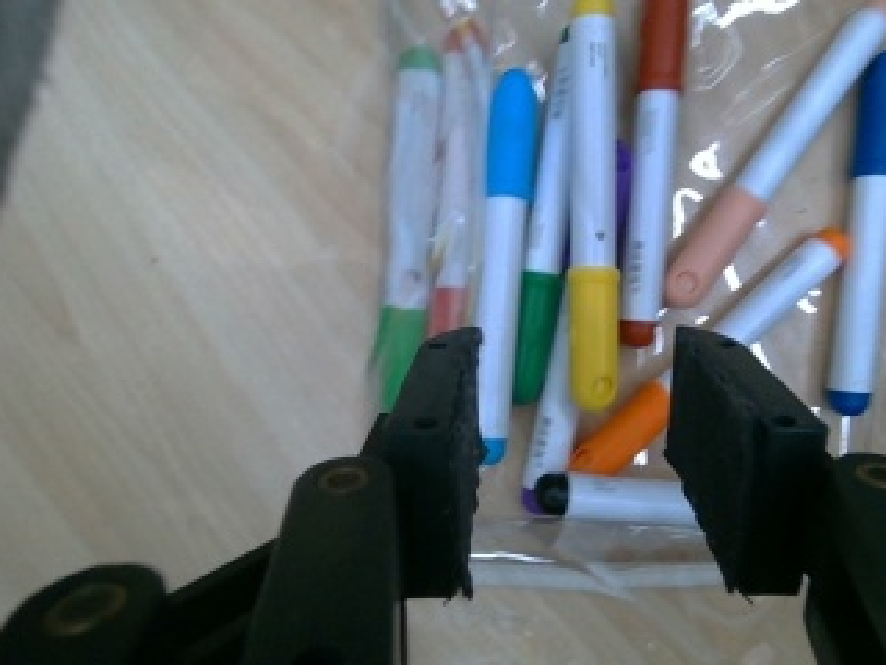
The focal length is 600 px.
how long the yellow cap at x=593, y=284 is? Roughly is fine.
0.05 metres
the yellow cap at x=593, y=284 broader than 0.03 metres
no
